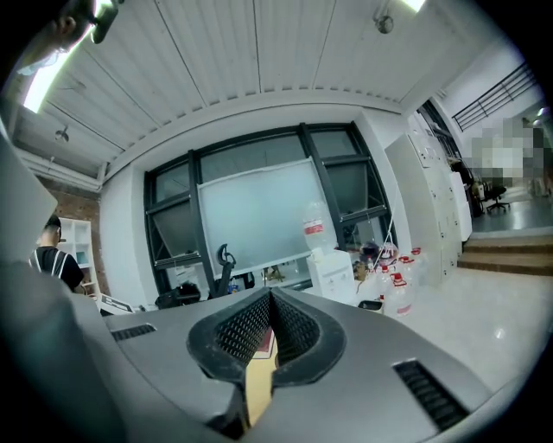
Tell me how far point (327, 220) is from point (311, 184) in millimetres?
772

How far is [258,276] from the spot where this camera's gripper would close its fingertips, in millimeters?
1646

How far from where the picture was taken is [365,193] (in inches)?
69.29

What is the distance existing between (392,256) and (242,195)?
6.581 feet

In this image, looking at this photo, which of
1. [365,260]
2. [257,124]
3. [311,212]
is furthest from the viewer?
[257,124]

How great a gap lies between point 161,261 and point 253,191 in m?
1.587

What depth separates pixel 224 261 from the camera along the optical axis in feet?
3.302

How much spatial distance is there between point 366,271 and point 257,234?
1356 millimetres

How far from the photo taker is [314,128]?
5.530 ft

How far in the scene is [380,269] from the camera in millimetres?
1152

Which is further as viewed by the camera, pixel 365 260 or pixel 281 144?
pixel 281 144

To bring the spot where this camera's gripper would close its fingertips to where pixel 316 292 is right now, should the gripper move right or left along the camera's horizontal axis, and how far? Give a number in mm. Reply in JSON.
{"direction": "right", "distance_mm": 380}

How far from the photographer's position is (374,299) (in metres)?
1.035

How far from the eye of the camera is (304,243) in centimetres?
158.2

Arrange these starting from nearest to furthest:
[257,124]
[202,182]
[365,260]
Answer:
1. [365,260]
2. [257,124]
3. [202,182]

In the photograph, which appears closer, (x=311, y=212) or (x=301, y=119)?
(x=311, y=212)

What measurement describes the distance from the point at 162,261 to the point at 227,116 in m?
2.059

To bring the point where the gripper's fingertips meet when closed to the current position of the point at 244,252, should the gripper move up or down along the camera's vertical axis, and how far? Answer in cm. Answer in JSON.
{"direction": "down", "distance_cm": 30.1}

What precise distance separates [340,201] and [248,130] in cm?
160.5

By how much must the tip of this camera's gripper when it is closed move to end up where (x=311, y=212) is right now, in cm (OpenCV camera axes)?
(29.4, -13.6, 90.9)

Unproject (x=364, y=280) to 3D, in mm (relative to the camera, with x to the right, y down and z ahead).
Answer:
(980, 638, 1215)

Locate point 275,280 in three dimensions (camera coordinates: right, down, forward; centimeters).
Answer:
(-0.1, 75.5, 163.0)

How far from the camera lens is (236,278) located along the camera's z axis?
1558mm

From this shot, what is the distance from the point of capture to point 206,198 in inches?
61.28

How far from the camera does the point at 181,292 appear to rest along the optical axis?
1333 millimetres

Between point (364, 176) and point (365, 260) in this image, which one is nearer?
point (365, 260)

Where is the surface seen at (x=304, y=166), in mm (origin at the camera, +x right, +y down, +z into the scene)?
(389, -749, 1639)
